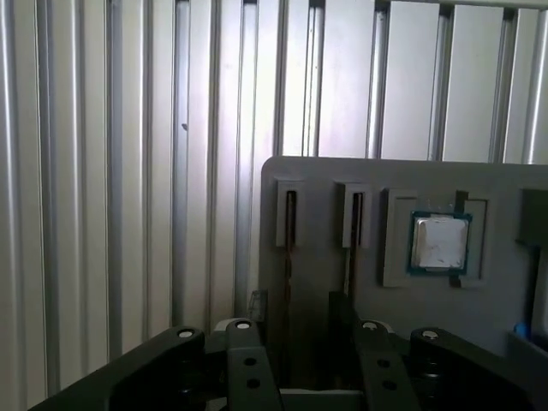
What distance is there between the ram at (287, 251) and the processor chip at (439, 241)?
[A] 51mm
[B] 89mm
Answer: B
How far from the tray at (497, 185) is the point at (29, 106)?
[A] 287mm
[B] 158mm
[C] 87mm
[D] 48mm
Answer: A
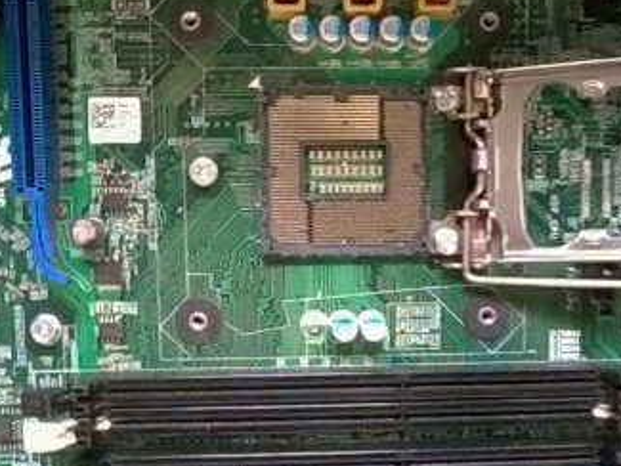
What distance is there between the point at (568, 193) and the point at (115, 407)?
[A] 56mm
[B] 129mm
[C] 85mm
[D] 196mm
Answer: B
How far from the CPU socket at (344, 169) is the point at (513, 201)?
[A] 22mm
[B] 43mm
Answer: B
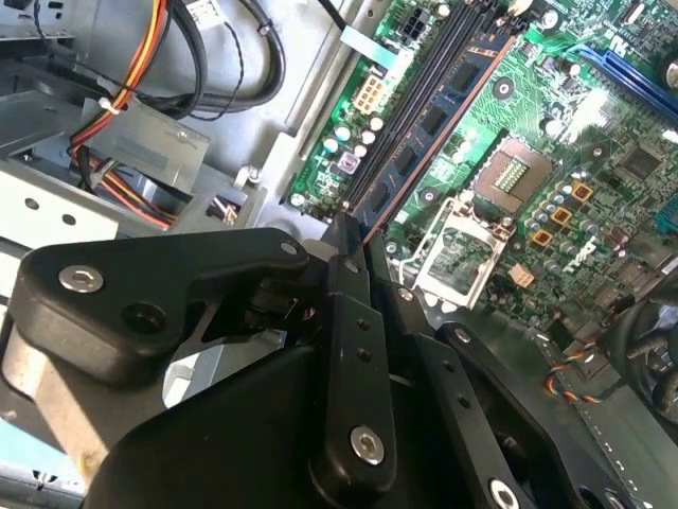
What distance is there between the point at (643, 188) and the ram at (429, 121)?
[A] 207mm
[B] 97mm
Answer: A
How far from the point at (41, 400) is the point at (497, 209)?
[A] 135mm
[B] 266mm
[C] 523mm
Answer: B
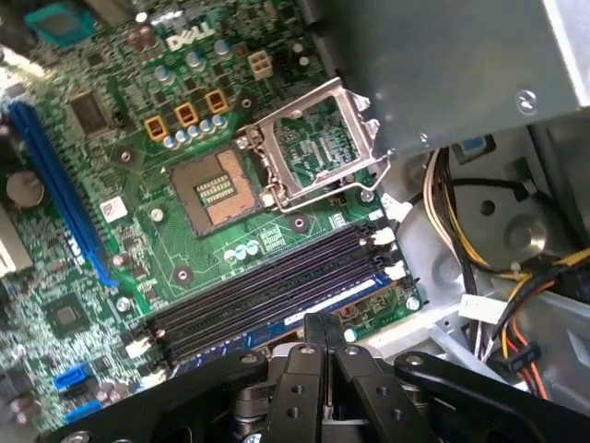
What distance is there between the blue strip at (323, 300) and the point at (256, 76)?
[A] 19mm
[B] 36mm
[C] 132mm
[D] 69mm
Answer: C
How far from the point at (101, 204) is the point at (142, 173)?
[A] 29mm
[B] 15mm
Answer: A
